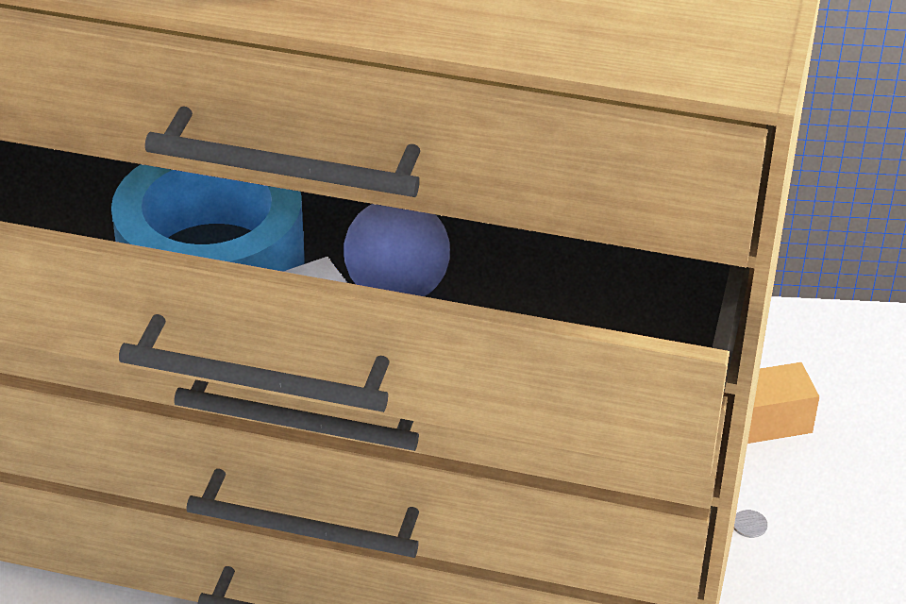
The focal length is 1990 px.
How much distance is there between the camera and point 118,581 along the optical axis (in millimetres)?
1381

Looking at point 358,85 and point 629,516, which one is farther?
point 629,516

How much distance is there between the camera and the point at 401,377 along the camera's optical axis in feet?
3.56

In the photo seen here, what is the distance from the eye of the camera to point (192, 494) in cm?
129.7

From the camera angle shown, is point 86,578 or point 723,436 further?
point 86,578

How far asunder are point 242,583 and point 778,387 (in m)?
0.43

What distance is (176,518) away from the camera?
4.328ft

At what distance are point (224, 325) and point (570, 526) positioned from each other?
0.27 metres

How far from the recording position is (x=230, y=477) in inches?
50.26

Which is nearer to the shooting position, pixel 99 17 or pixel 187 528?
pixel 99 17

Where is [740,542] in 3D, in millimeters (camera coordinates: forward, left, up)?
(1434, -207, -173)

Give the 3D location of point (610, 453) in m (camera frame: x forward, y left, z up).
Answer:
(1.083, -0.086, -0.082)

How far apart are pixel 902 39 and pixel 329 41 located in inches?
33.83

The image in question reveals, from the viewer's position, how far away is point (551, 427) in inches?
42.55

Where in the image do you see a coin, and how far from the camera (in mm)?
(750,524), 1444 mm

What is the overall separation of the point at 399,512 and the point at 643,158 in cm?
33.8

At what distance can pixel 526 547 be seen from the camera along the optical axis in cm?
125.1

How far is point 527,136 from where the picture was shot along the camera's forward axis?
1.04m
